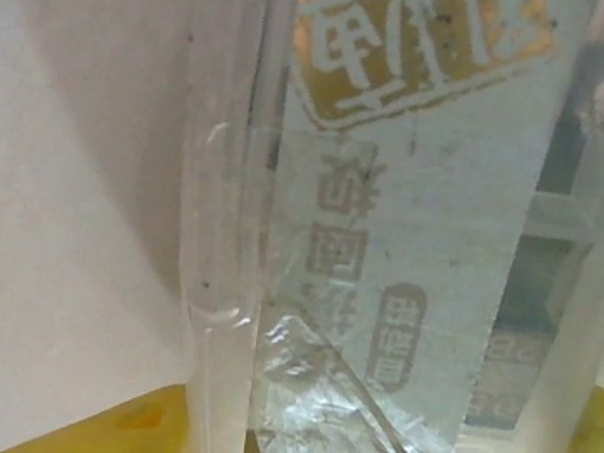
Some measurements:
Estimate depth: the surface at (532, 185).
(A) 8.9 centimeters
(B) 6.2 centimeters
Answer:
(B) 6.2 centimeters
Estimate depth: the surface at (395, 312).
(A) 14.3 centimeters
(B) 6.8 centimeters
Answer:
(B) 6.8 centimeters
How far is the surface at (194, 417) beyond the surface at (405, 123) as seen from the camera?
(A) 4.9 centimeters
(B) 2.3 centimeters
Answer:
(B) 2.3 centimeters
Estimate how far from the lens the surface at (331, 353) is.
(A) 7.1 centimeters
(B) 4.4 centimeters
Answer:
(A) 7.1 centimeters
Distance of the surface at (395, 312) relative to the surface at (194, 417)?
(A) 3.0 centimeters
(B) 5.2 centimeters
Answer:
(A) 3.0 centimeters
